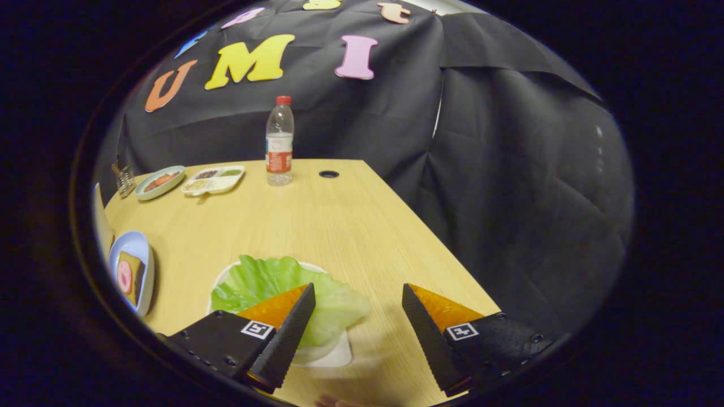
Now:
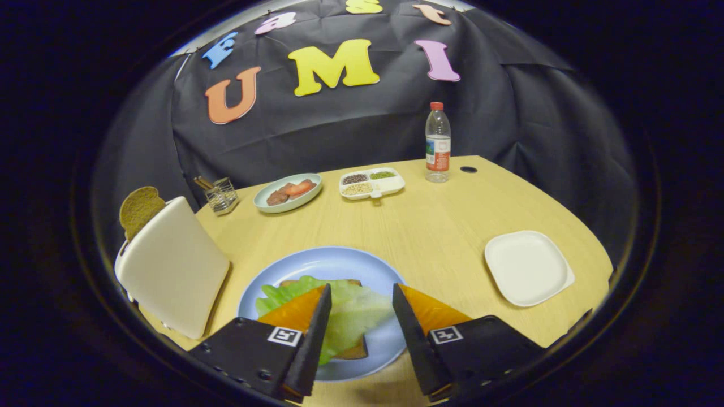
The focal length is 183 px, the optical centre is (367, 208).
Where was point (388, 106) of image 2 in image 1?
hidden
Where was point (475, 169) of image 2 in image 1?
[337, 175]
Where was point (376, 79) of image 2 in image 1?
[279, 74]
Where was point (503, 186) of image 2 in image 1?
[349, 193]
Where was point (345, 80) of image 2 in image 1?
[249, 75]
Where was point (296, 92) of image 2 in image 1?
[206, 86]
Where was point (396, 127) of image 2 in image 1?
hidden
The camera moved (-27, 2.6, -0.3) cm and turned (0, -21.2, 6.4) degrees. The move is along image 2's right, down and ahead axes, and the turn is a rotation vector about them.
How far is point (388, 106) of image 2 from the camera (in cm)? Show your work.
Match in image 1: hidden, so can't triangulate
Depth: about 61.5 cm
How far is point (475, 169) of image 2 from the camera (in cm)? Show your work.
Match in image 1: (337, 175)
Lens distortion: too large to triangulate
Depth: about 51.4 cm
